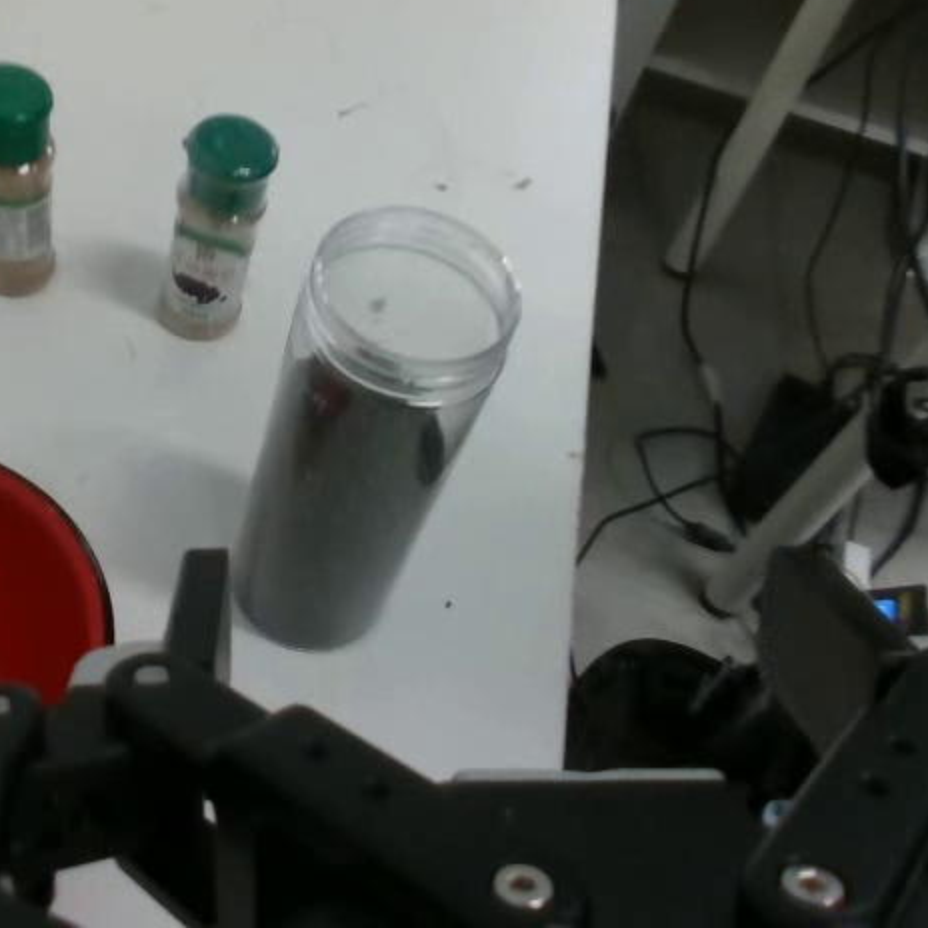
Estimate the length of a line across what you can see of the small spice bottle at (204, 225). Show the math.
True size ≈ 3.3 cm
Edges: (176, 221), (255, 233)
Size in pixels = √((255 − 176)² + (233 − 221)²) = 80 px
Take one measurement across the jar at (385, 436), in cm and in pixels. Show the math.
True size ≈ 5.9 cm
Edges: (274, 399), (454, 459)
Size in pixels = √((454 − 274)² + (459 − 399)²) = 190 px
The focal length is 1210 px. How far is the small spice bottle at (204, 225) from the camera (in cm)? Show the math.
Distance from the camera = focal length × true size / size in pixels = 1210 × 3.3 / 80 = 49.9 cm
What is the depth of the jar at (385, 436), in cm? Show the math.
Distance from the camera = focal length × true size / size in pixels = 1210 × 5.9 / 190 = 37.6 cm
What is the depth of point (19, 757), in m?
0.122
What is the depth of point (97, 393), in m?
0.525
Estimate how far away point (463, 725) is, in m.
0.464
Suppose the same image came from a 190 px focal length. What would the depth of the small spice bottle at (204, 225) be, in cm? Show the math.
Distance from the camera = focal length × true size / size in pixels = 190 × 3.3 / 80 = 7.8 cm
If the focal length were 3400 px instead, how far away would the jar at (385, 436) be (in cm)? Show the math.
Distance from the camera = focal length × true size / size in pixels = 3400 × 5.9 / 190 = 105.6 cm
